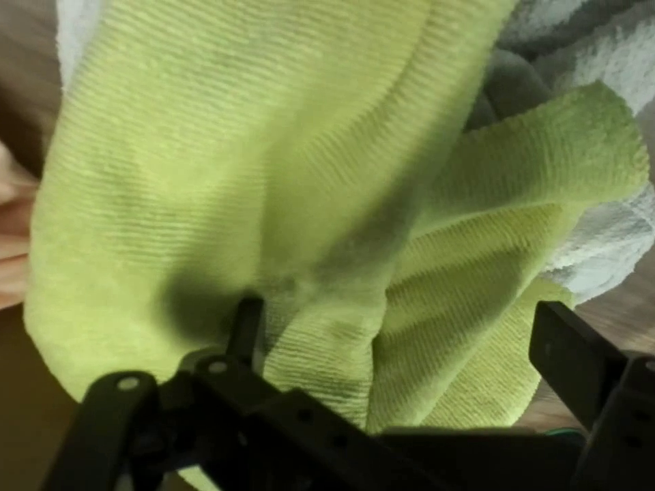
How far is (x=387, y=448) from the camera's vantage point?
0.264 feet

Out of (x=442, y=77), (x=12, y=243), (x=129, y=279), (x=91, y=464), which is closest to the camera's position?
(x=91, y=464)

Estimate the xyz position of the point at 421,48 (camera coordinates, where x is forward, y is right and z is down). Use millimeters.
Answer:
(105, 19, -41)

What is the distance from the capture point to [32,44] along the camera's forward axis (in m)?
0.144

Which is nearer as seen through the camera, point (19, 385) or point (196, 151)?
point (196, 151)

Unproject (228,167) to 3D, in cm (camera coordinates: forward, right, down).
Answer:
(12.0, -2.4, -1.9)

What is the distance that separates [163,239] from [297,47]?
5.8 cm

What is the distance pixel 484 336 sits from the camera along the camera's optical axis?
6.28 inches

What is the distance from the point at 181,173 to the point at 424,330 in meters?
0.090

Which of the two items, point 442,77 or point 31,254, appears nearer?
point 442,77

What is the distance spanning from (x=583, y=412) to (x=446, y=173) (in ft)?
0.237

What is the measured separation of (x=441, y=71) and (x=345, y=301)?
6.8cm

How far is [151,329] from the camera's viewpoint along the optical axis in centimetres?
14.2

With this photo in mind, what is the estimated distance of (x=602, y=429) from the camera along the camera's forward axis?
9.0 centimetres

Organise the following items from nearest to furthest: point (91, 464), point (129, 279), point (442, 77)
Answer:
point (91, 464), point (442, 77), point (129, 279)

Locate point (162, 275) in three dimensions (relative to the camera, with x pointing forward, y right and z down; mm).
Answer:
(131, -44, 8)

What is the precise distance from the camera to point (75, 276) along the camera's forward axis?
0.132 metres

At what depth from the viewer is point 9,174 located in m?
0.161

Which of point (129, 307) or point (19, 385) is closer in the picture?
point (129, 307)

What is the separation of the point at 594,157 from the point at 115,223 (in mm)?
124

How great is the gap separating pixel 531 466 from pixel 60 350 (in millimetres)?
134

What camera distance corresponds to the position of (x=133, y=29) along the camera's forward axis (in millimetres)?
100

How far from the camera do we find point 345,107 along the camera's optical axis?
0.115 meters
